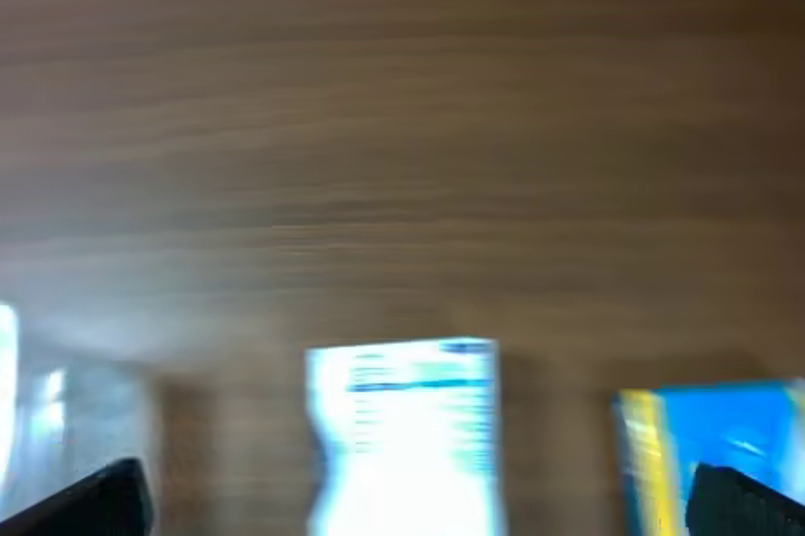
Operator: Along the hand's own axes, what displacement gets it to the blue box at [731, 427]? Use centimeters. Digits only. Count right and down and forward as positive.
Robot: [13.3, 9.3, 13.1]
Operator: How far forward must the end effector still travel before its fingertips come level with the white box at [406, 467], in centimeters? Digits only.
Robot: 11.8
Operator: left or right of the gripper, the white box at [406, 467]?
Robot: left
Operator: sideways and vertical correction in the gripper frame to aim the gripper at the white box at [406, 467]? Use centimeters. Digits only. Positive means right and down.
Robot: [-1.2, 10.4]
